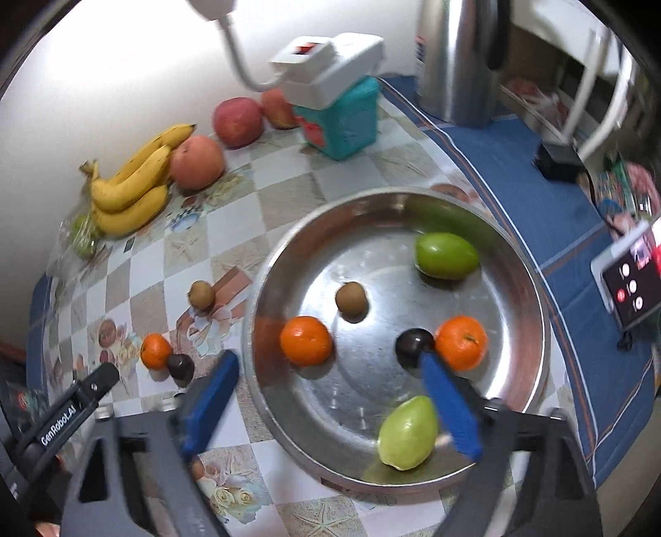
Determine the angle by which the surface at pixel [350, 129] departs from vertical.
1°
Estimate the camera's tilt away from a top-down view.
25°
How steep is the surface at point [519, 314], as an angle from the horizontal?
55°
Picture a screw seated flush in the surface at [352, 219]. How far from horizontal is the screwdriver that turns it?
33°
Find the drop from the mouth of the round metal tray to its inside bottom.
0.032 m
